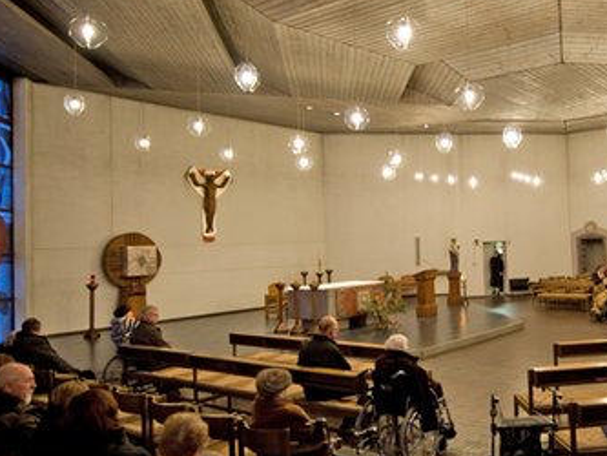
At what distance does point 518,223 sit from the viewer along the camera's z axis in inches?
709

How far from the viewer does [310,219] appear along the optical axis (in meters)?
17.9

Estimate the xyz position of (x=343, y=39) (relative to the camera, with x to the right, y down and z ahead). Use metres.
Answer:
(0.73, -2.93, 9.42)

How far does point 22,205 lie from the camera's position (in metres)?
12.2

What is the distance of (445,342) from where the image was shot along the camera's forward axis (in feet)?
29.4

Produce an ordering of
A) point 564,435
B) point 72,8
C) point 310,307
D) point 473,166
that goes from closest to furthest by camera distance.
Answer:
1. point 564,435
2. point 72,8
3. point 310,307
4. point 473,166

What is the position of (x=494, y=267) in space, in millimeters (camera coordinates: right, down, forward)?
(6281, 1269, 18058)

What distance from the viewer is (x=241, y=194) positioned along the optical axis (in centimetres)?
1618

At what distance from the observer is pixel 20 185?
12298 millimetres

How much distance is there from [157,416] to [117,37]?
7233 millimetres

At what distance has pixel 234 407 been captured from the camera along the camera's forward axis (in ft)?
22.4

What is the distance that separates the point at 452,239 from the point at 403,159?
296 centimetres

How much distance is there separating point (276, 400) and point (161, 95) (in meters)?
11.2

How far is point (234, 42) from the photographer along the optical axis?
1058 cm

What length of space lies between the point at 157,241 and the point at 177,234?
515mm

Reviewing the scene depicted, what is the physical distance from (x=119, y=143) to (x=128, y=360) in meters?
7.59

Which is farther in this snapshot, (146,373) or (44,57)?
(44,57)

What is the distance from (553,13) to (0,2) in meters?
7.34

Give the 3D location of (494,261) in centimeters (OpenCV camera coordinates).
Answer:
(627, 109, 1804)

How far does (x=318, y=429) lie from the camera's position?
3.50 meters

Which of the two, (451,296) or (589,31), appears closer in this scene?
(589,31)

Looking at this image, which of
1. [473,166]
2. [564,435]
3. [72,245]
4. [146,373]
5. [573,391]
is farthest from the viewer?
[473,166]

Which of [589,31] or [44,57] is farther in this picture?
[44,57]
